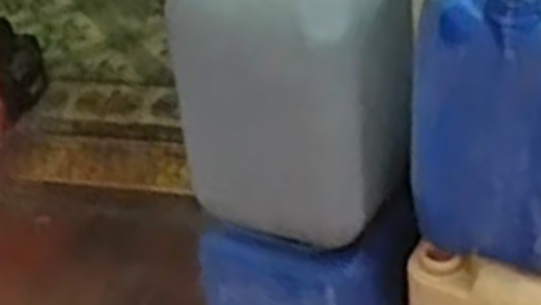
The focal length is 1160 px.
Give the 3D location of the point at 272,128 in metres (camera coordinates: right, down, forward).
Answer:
(0.002, -0.032, 1.544)

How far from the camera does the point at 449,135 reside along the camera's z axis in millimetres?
1472

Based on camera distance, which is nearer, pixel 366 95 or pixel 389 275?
pixel 366 95

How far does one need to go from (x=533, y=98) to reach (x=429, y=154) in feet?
0.603

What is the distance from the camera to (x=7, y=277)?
231.0 cm

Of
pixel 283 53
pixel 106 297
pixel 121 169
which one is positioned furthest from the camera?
pixel 121 169

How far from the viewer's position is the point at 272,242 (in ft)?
5.504

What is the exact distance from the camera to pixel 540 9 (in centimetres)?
133.2

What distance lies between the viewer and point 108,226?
7.840 feet

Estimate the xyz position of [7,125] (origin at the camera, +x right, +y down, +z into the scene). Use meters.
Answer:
(-0.604, -0.063, 2.630)

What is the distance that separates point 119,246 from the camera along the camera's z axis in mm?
2337

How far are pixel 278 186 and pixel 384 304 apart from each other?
234 mm

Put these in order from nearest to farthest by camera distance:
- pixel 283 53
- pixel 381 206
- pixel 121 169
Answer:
pixel 283 53 → pixel 381 206 → pixel 121 169

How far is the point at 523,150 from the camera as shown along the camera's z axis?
4.624 feet

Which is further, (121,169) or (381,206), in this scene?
(121,169)

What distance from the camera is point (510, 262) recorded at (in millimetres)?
1510

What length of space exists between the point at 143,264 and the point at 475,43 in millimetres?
1079

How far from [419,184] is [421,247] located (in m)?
0.105

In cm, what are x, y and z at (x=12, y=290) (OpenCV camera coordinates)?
(-51.6, 27.6, 227.9)

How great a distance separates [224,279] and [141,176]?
0.812 m

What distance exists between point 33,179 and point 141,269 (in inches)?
16.32

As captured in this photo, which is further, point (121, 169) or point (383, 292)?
point (121, 169)

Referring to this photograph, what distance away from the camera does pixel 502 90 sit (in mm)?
1392
